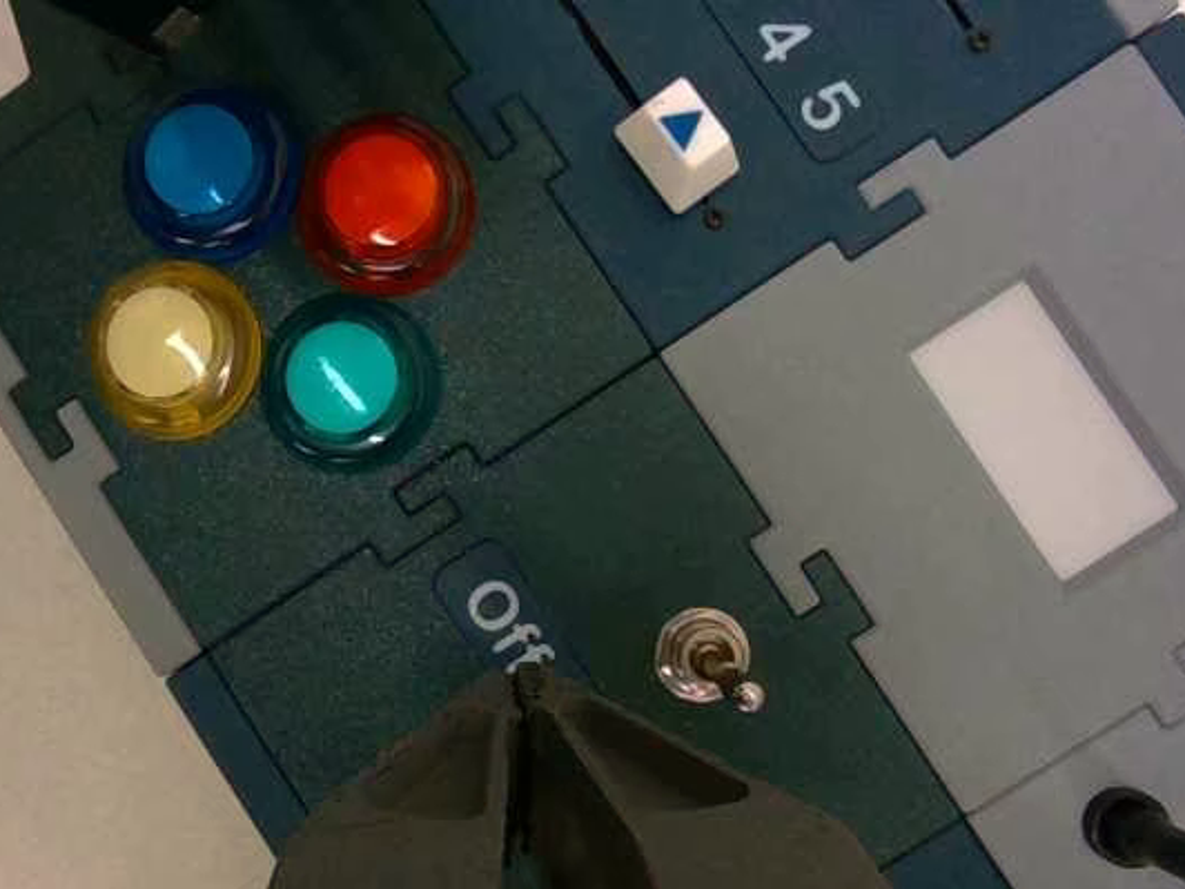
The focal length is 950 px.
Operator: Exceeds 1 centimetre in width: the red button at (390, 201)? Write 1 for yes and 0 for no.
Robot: 1
